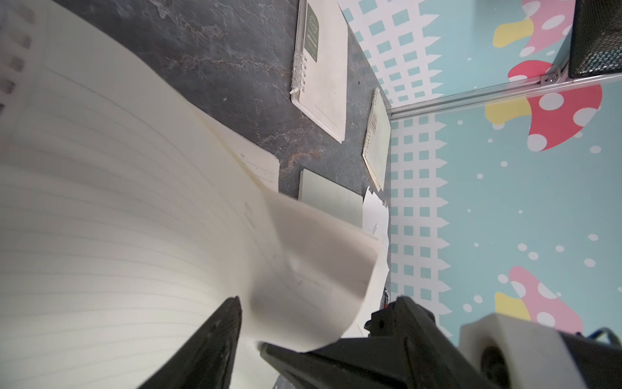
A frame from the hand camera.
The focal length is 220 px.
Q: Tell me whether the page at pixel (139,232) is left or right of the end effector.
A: Confirmed: left.
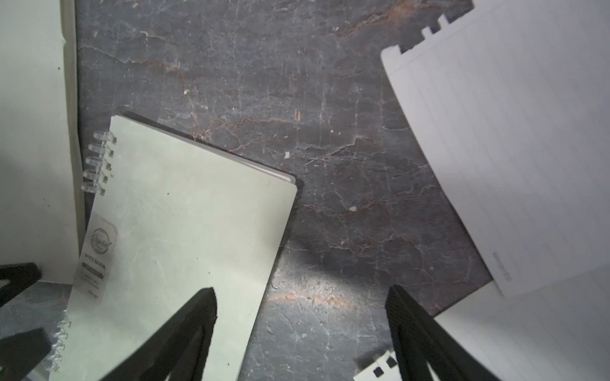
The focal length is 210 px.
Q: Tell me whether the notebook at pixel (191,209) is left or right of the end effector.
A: Confirmed: left.
